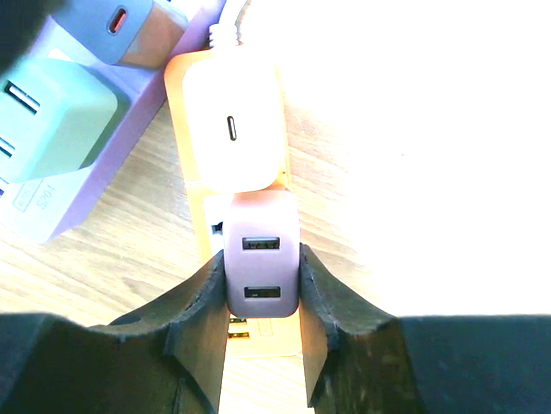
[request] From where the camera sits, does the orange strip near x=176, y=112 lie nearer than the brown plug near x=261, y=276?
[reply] No
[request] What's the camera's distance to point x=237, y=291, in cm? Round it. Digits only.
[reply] 12
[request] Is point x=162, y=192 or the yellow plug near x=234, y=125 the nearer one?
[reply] yellow plug near x=234, y=125
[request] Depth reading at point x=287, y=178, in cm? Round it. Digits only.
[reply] 16
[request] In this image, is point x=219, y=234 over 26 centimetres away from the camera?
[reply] No
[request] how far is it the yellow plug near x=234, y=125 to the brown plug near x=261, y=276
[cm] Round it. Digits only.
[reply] 5
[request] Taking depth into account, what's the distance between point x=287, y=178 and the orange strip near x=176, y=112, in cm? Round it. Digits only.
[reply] 6
